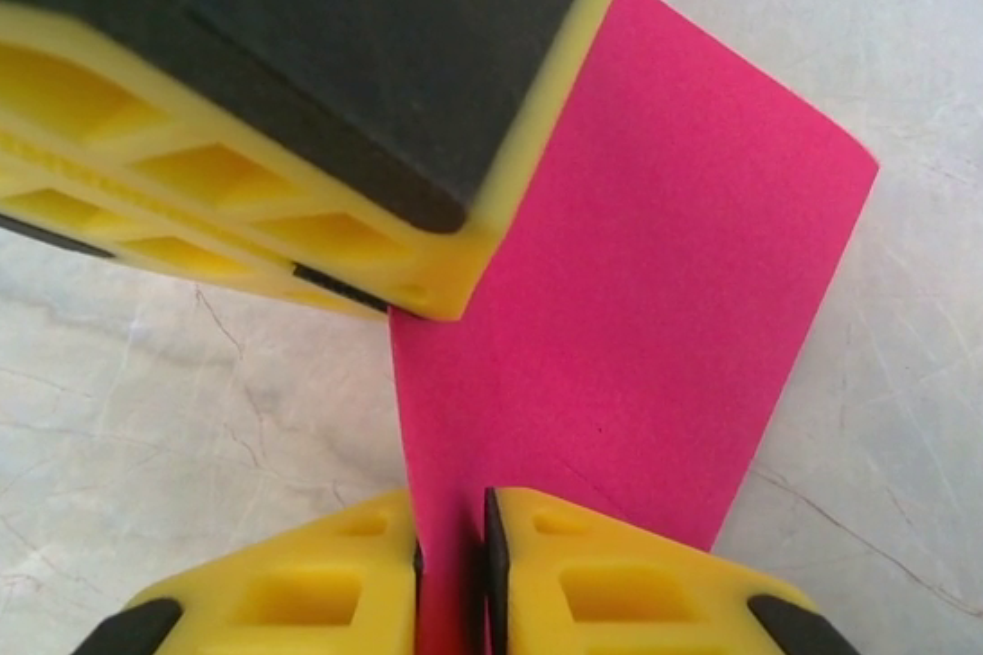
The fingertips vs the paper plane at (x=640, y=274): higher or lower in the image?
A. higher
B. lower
B. lower
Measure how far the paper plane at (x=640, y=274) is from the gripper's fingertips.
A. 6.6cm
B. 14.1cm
A. 6.6cm
